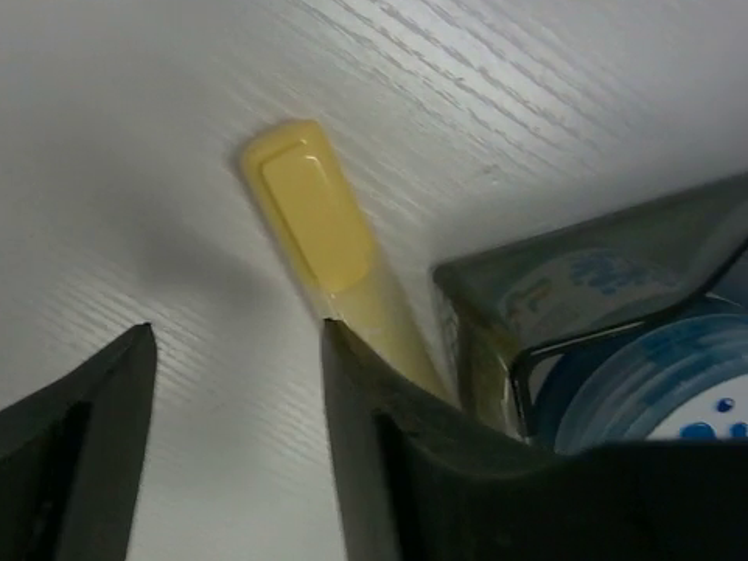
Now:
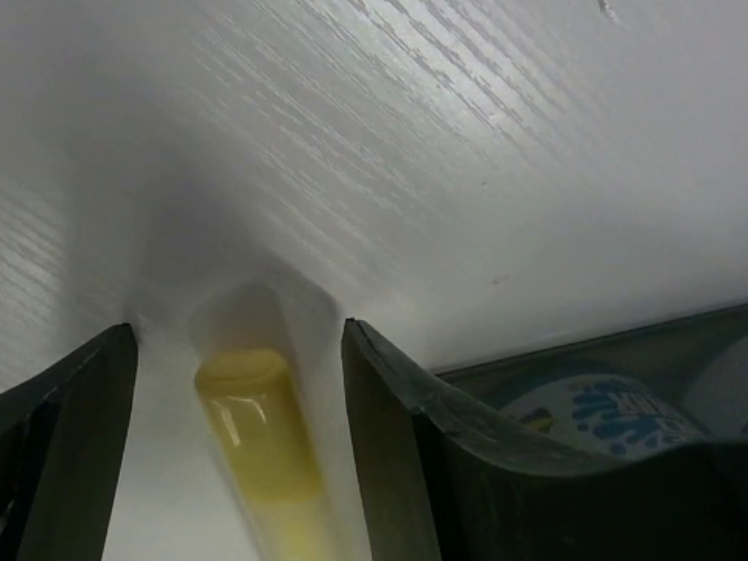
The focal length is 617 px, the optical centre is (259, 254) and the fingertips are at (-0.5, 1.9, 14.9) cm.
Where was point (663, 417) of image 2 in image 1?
[652, 268]
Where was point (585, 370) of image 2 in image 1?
[584, 246]
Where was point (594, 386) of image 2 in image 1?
[592, 255]
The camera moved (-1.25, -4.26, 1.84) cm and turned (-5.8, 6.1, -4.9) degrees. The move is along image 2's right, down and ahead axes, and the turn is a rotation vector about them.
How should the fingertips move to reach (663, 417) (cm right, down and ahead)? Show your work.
Same point in image 1: (652, 268)
Lens distortion: small
Without the rotation = (652, 268) rotated by (5.8, -6.1, 4.9) degrees = (565, 235)
Parallax in y = 235 - 417 = -182 px
Pixels from centre = 235 - 254 = -19 px
Depth = (focal length × move down - pixels from centre × move ahead) / parallax = (617 × (-4.26) - (-19) × 1.84) / (-182) = (-2628.42 - (-34.96)) / (-182) = -2593.46 / (-182) = 14.2 cm
Right of the camera = (x - centre x) × depth / focal length = (663 - 259) × 14.2 / 617 = 9.3 cm
Down from the camera = (y - centre y) × depth / focal length = (417 - 254) × 14.2 / 617 = 3.8 cm
Offset = (right, down, depth) - fingertips = (9.3, 3.8, 14.2) - (-0.5, 1.9, 14.9) = (9.8, 1.9, -0.7) cm
Would closing now pinch that exact spot? no
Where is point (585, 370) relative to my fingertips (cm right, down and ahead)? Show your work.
Same point in image 1: (584, 246)
Lens distortion: small
Without the rotation = (584, 246) rotated by (5.8, -6.1, 4.9) degrees = (508, 209)
Parallax in y = 209 - 370 = -161 px
Pixels from centre = 209 - 254 = -45 px
Depth = (focal length × move down - pixels from centre × move ahead) / parallax = (617 × (-4.26) - (-45) × 1.84) / (-161) = (-2628.42 - (-82.8)) / (-161) = -2545.62 / (-161) = 15.8 cm
Right of the camera = (x - centre x) × depth / focal length = (585 - 259) × 15.8 / 617 = 8.3 cm
Down from the camera = (y - centre y) × depth / focal length = (370 - 254) × 15.8 / 617 = 3.0 cm
Offset = (right, down, depth) - fingertips = (8.3, 3.0, 15.8) - (-0.5, 1.9, 14.9) = (8.8, 1.1, 0.9) cm
Would closing now pinch that exact spot? no
